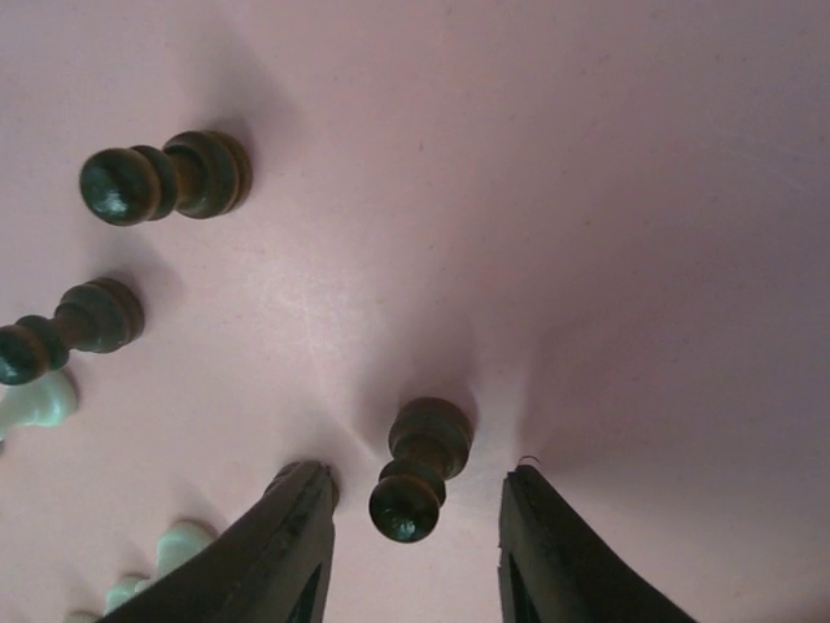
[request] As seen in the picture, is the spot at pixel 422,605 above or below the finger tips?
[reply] below
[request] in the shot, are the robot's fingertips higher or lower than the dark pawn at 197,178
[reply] lower
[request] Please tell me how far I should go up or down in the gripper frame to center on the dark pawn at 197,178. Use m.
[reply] up 0.055
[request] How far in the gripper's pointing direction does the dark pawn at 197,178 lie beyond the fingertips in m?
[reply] 0.012
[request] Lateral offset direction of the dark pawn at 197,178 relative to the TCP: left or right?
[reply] left
